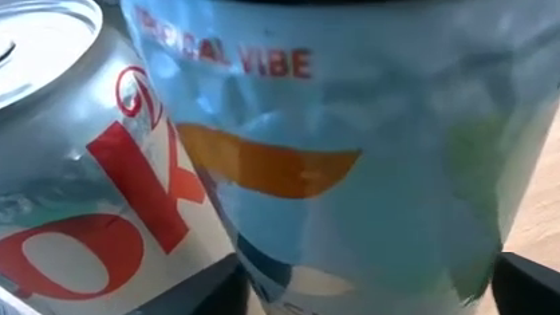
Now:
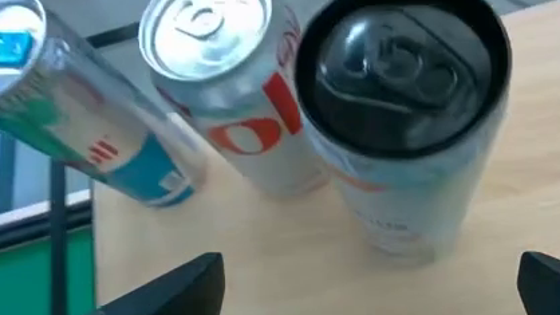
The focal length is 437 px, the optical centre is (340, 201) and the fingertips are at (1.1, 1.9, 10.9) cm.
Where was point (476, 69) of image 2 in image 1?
out of view
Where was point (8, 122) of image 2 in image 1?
out of view
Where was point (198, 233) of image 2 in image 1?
out of view
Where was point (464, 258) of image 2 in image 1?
out of view
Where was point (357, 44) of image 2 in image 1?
out of view
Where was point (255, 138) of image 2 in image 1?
[91, 262]
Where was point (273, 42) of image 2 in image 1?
[108, 74]
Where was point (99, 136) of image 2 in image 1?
out of view
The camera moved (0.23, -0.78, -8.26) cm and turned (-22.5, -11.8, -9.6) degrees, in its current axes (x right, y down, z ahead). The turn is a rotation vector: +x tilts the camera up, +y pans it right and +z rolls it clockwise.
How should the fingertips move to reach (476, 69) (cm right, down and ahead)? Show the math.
Match in image 1: out of view, so can't triangulate
Depth ≈ 11.3 cm
Right of the camera = (x − centre x) × depth / focal length = (476 − 340) × 11.3 / 437 = 3.5 cm
Down from the camera = (y − centre y) × depth / focal length = (69 − 201) × 11.3 / 437 = -3.4 cm
Offset = (right, down, depth) − fingertips = (3.5, -3.4, 11.3) − (1.1, 1.9, 10.9) = (2.4, -5.3, 0.4) cm
Between the fingers? no
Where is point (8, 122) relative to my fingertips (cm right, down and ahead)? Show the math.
Match in image 1: out of view, so can't triangulate
Depth ≈ 16.9 cm
Right of the camera ≈ -13.0 cm
Down from the camera ≈ -3.1 cm
Offset = (right, down, depth) − fingertips = (-13.0, -3.1, 16.9) − (1.1, 1.9, 10.9) = (-14.1, -5.0, 6.0) cm
Between the fingers? no
